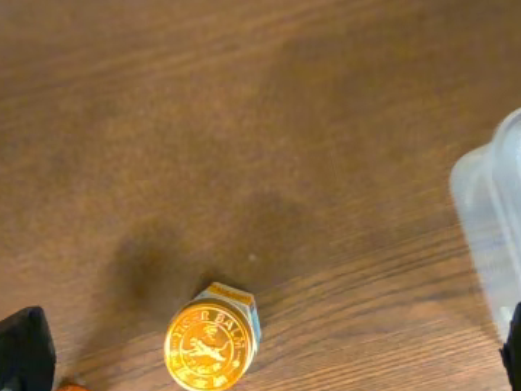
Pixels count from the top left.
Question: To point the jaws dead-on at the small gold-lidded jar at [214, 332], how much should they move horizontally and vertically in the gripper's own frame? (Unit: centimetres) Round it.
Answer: It's 3 cm to the left and 9 cm down in the gripper's frame.

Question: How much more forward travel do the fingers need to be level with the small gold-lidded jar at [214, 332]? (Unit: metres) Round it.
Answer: Still 0.08 m.

